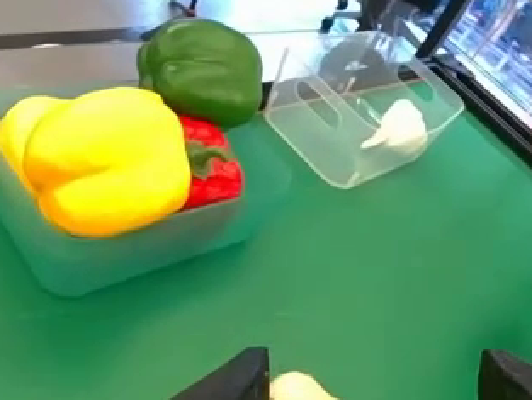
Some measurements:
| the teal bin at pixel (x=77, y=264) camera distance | 32.1cm |
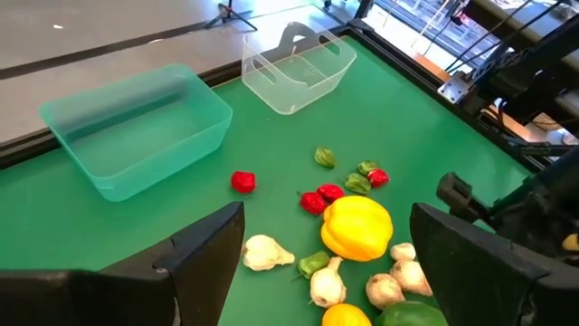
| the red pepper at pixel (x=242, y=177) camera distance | 39.1cm |
